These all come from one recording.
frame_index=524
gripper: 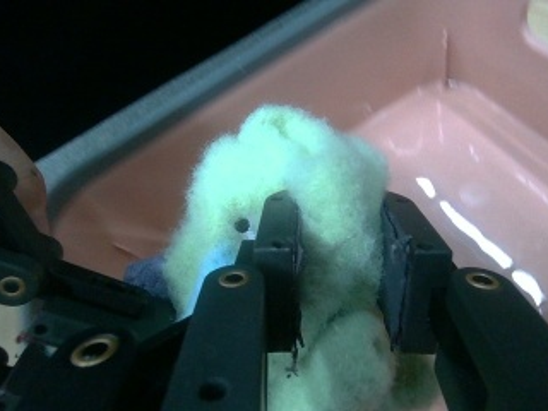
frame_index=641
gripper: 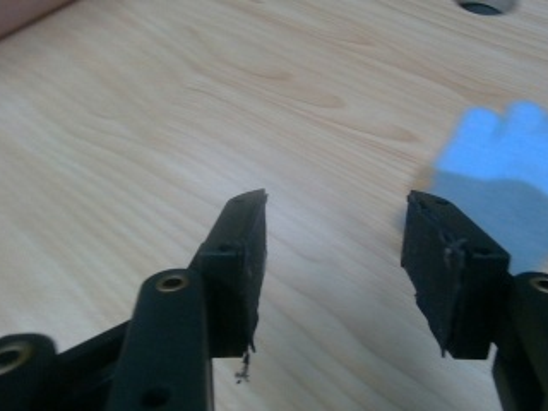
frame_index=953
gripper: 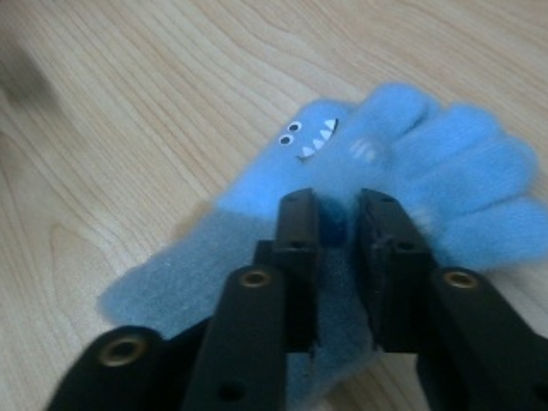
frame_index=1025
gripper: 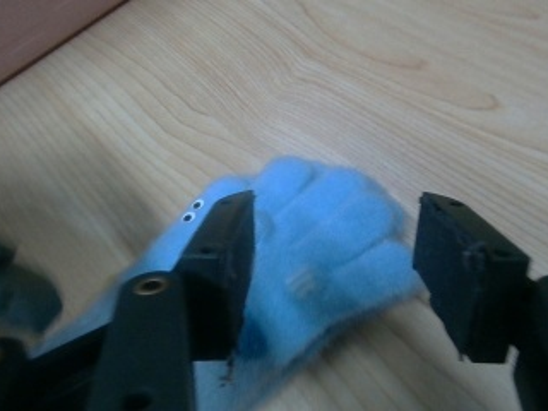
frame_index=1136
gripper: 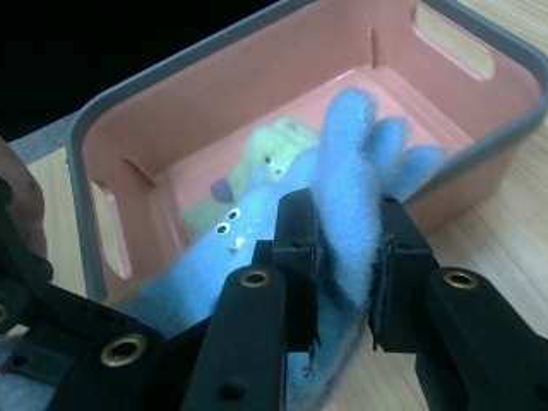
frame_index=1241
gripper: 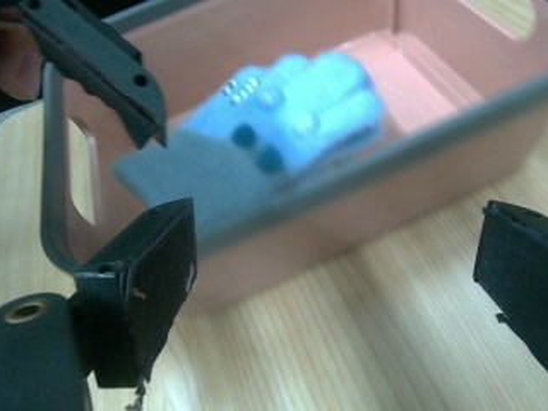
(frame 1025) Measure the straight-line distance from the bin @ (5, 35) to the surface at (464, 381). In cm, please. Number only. 29.8
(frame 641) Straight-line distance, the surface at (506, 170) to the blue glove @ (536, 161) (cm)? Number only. 1.7
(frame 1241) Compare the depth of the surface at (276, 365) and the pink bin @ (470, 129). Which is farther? surface at (276, 365)
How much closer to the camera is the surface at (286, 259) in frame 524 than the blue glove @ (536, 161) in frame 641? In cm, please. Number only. 10.5
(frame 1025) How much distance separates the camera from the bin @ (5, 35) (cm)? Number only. 23.4
